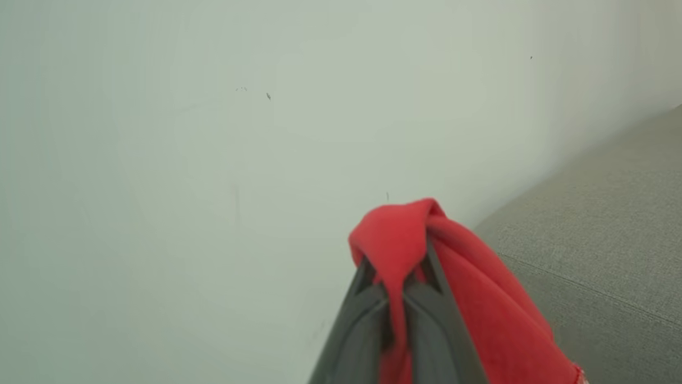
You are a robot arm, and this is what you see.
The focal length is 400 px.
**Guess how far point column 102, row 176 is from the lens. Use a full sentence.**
The distance from the camera to point column 102, row 176 is 0.487 m.

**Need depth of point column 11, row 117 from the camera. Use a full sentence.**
Relative to the camera, point column 11, row 117 sits at a depth of 0.441 m.

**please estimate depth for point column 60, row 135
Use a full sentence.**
Point column 60, row 135 has a depth from the camera of 0.463 m.

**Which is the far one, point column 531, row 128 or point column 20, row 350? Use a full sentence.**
Of point column 531, row 128 and point column 20, row 350, the camera is farther from point column 531, row 128.

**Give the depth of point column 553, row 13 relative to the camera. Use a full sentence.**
In this image, the depth of point column 553, row 13 is roughly 0.778 m.

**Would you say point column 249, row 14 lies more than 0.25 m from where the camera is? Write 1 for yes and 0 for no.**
1

